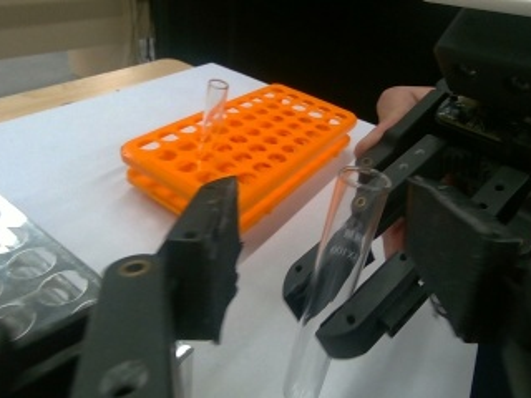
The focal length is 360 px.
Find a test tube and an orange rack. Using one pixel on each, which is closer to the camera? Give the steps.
Test tube: at (360, 189), depth: about 9.9 cm
Orange rack: at (281, 135), depth: about 37.2 cm
Depths: 9.9 < 37.2
Closer: test tube
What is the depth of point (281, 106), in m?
0.41
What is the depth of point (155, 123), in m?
0.43
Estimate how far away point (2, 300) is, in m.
0.15
